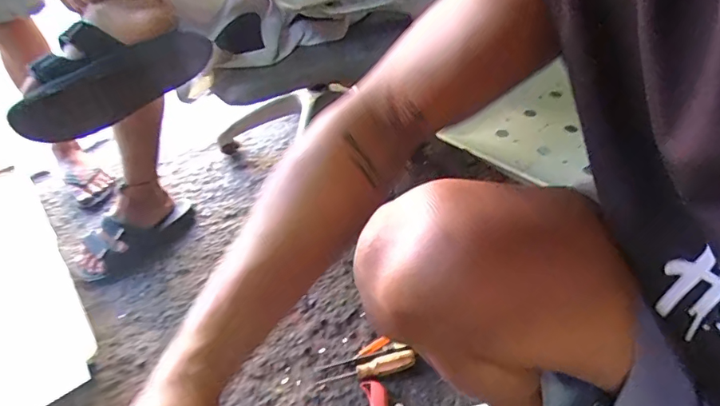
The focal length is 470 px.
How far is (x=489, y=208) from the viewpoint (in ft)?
0.93

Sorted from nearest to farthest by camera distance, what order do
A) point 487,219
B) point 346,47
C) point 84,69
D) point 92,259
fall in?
point 487,219
point 84,69
point 346,47
point 92,259

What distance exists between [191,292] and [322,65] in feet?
1.67

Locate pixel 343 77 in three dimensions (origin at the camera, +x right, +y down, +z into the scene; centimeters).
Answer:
(-3.1, -23.7, 90.1)

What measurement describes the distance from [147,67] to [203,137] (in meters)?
0.56

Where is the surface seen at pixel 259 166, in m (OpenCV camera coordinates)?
(-0.251, -0.090, 1.179)

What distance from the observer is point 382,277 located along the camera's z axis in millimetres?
287

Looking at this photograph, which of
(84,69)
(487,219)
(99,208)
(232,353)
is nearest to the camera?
(487,219)

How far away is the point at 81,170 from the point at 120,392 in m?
0.63

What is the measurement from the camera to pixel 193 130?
1.18 meters

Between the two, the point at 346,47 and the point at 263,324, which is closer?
the point at 263,324

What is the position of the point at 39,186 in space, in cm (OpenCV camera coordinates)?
(-86.0, -4.4, 127.4)

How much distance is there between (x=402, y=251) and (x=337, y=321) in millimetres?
595

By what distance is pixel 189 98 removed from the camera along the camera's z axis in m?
0.85

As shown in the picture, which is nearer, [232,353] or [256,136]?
[232,353]

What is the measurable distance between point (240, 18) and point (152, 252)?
52.7 cm

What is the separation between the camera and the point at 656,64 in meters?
0.22

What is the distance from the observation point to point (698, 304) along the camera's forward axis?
0.28m

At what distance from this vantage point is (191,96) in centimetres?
84.4

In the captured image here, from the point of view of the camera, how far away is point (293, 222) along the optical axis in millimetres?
348

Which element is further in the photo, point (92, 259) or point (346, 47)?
point (92, 259)

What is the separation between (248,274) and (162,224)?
795mm

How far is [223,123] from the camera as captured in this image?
1215mm
